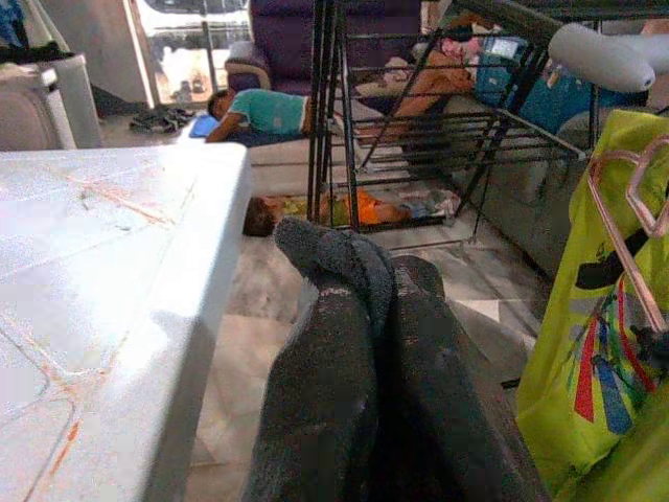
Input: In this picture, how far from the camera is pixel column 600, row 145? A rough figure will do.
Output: The depth is 38 centimetres.
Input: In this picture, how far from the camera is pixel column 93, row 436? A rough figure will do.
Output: The depth is 15 centimetres.
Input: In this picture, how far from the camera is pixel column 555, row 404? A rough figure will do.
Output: The depth is 43 centimetres.
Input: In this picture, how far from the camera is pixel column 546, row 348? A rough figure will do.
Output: The depth is 46 centimetres.
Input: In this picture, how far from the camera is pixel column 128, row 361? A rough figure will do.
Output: The depth is 19 centimetres.
